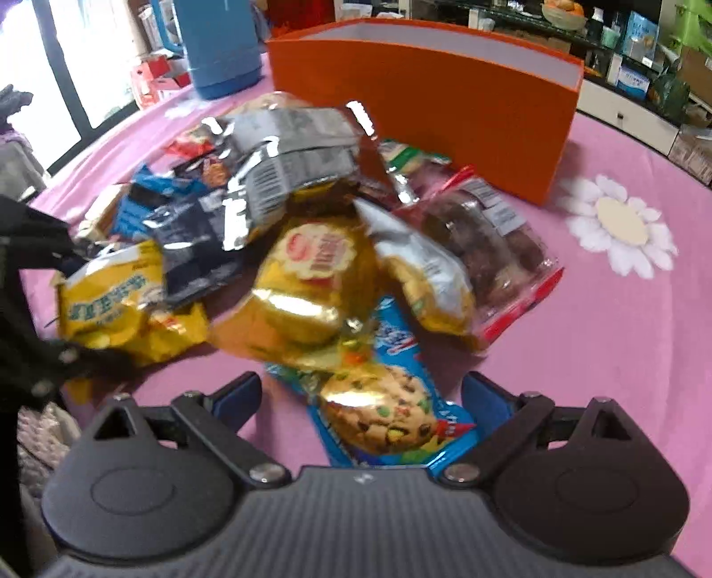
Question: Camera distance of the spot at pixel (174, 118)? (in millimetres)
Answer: 407 millimetres

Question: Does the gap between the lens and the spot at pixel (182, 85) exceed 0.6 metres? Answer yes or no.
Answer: yes

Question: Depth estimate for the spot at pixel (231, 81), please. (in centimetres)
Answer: 41.5 centimetres

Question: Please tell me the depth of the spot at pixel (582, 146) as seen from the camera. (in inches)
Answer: 11.8 inches

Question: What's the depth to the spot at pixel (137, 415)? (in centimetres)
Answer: 6.8 centimetres

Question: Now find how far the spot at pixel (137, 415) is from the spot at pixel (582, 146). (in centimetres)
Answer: 44.1 centimetres

